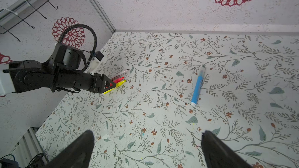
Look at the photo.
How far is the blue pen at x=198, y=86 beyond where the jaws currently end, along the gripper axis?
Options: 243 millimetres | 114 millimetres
243 millimetres
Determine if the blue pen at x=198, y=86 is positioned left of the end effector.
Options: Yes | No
No
